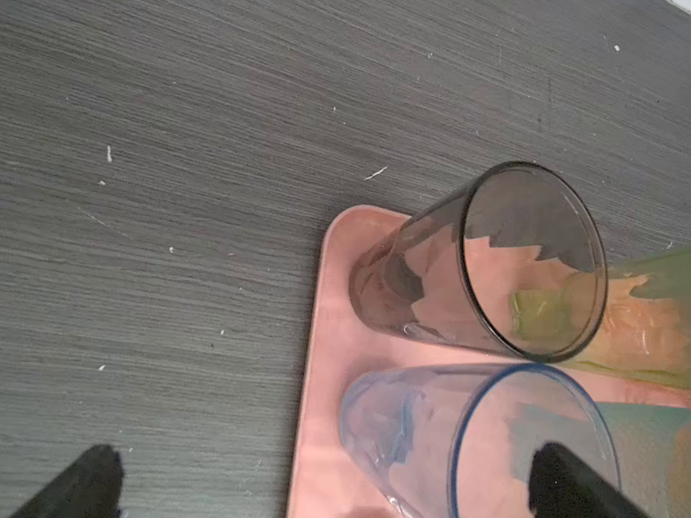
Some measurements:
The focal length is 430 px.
how far do I still have to push forward to be even with the salmon-pink tray near column 334, row 497
Round it. Reply in plain English. -> The forward offset of the salmon-pink tray near column 334, row 497 from the gripper's fingertips along the approach axis is 0.11 metres.
Give the horizontal offset in the image from the fingertips to the salmon-pink tray near column 334, row 497. Round it. Reply in plain English. -> The lateral move that lines the hand up with the salmon-pink tray near column 334, row 497 is 0.01 metres to the right.
